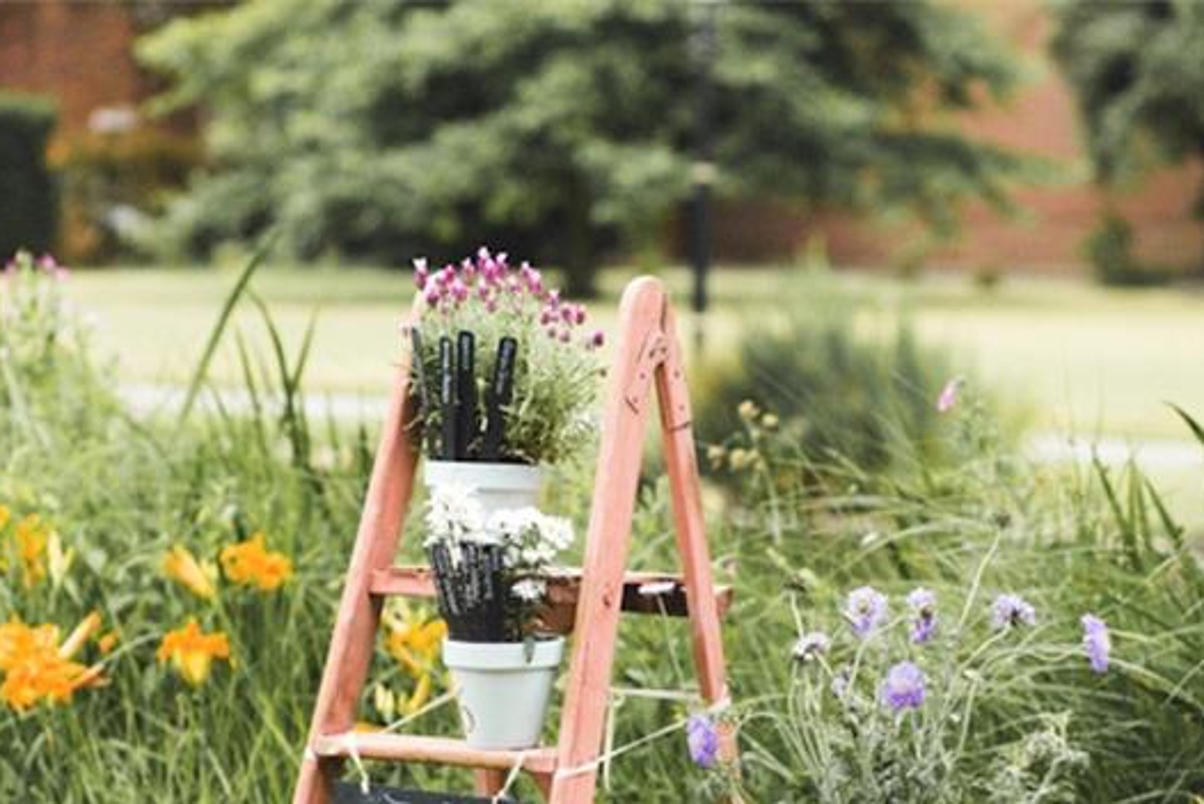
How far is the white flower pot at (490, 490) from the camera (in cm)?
667.2
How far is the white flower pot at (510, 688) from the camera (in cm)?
665.4
